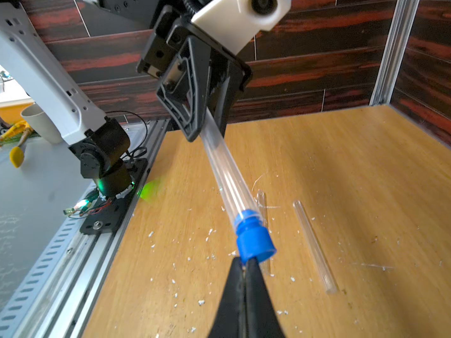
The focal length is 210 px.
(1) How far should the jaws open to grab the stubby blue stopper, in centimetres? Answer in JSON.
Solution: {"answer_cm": 1.5}
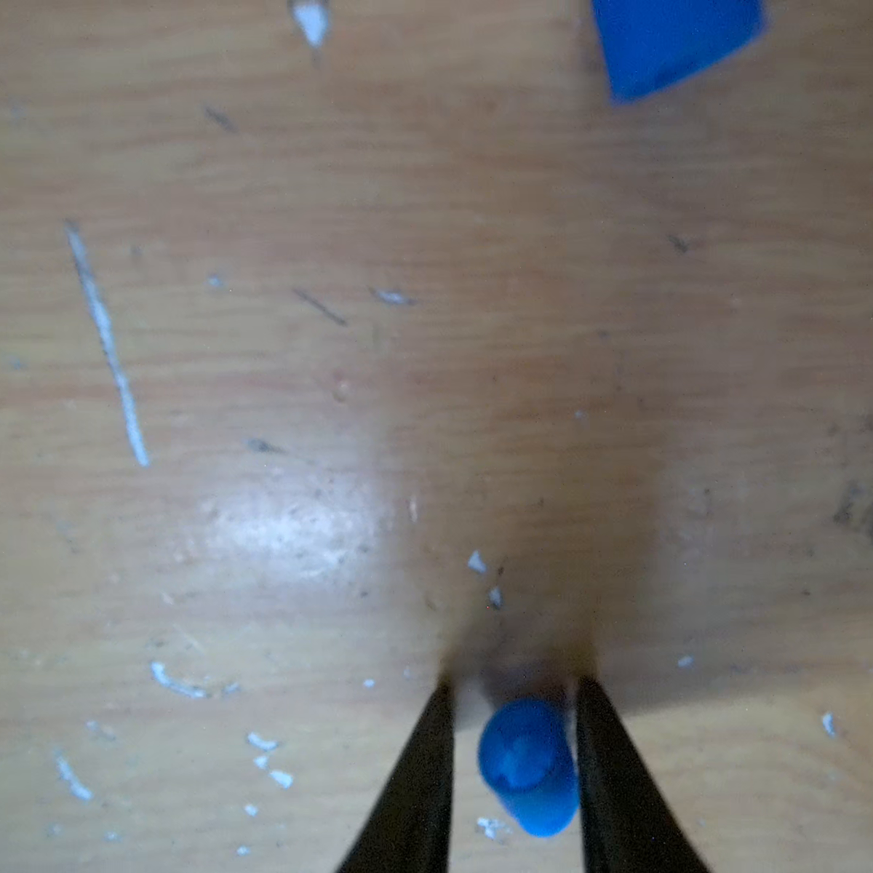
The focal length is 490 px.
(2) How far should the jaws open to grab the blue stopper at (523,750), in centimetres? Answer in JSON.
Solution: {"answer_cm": 1.5}
